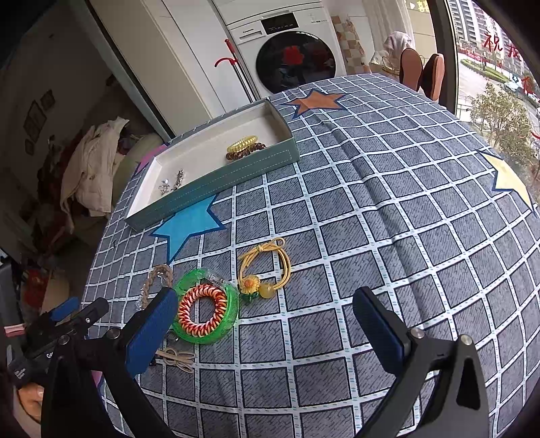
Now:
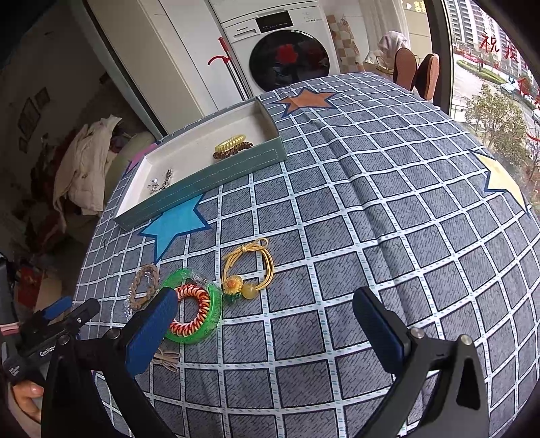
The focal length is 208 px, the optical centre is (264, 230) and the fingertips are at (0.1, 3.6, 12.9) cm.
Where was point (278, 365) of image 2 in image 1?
[296, 364]
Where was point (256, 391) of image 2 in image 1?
[273, 390]
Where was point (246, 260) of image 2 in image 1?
[263, 259]
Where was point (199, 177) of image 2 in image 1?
[212, 177]
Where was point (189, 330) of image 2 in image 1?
[205, 330]
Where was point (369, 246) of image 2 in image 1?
[384, 245]
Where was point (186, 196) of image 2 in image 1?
[199, 197]
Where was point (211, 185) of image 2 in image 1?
[225, 186]
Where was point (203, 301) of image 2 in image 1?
[219, 301]
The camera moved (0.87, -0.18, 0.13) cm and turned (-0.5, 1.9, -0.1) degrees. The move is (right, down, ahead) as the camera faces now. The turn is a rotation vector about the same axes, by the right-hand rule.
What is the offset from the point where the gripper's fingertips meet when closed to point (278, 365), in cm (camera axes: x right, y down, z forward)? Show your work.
Same point in image 1: (296, 364)
Lens distortion: too large to triangulate
Depth by eye ≈ 12.8 cm
Right of the camera ≈ 1.1 cm
Down from the camera ≈ 9.9 cm
Offset = (right, down, depth) - fingertips = (1.1, 9.9, 12.8) - (0.1, 3.6, 12.9) = (1.0, 6.3, -0.1) cm
Between the fingers? no
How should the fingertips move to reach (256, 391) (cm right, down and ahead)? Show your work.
Same point in image 1: (273, 390)
Lens distortion: too large to triangulate
Depth by eye ≈ 12.0 cm
Right of the camera ≈ -0.6 cm
Down from the camera ≈ 12.0 cm
Offset = (right, down, depth) - fingertips = (-0.6, 12.0, 12.0) - (0.1, 3.6, 12.9) = (-0.7, 8.4, -0.9) cm
Between the fingers? no
